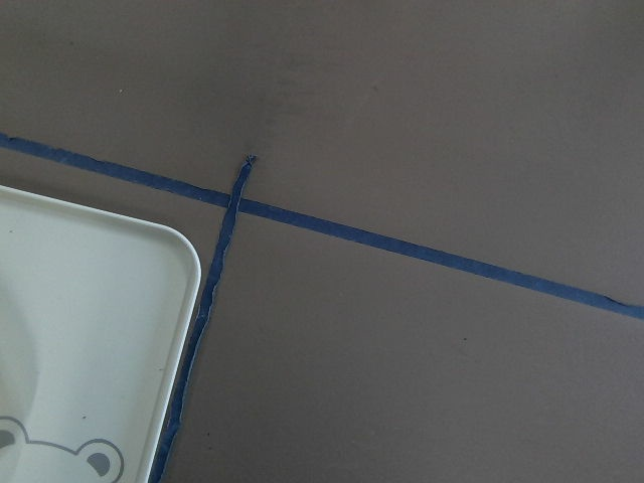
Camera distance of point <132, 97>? 0.339 meters, roughly.
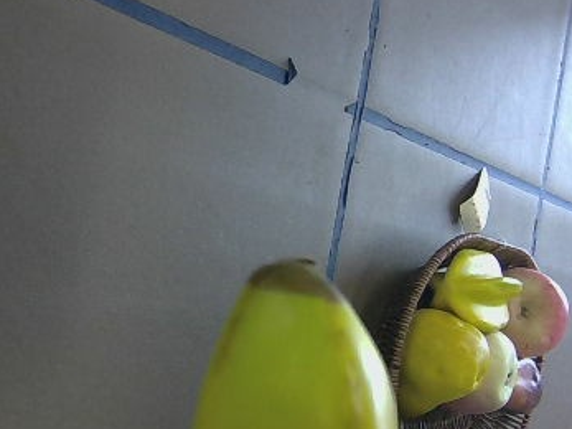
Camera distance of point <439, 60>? 0.684 meters, roughly.
